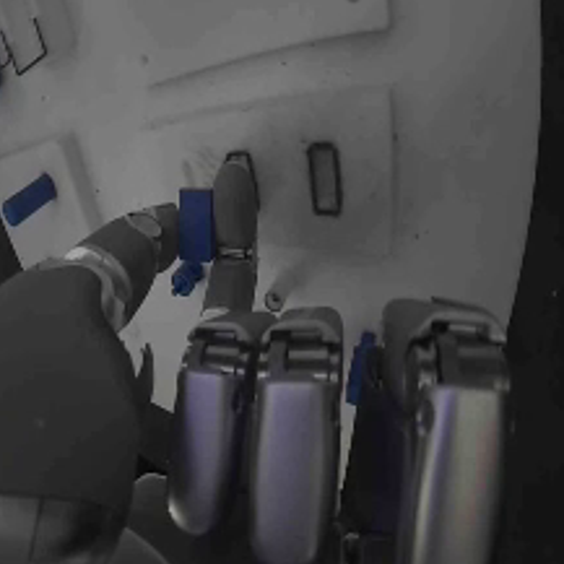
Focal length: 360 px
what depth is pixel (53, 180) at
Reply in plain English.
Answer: It's about 20.1cm away.
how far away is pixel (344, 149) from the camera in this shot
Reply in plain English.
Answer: It's 12.8cm away.
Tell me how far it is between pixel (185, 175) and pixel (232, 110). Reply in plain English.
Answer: approx 3.8cm
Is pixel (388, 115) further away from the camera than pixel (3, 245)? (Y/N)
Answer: N
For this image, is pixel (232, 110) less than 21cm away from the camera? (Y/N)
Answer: Y
